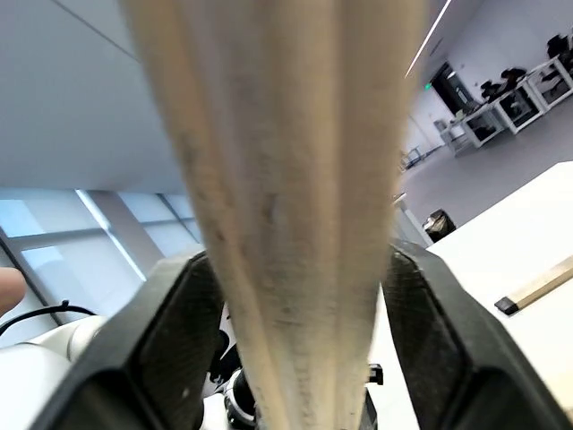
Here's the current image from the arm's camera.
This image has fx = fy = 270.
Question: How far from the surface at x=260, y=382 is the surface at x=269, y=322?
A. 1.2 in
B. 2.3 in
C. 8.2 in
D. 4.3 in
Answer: A

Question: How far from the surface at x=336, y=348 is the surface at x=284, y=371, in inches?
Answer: 0.7 in

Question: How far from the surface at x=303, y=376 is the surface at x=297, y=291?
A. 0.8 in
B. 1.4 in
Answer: B

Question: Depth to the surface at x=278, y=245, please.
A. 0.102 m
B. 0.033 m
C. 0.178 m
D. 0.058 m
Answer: D

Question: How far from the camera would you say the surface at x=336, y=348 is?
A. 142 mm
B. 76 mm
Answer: B

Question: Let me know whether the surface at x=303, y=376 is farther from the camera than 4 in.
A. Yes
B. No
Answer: B

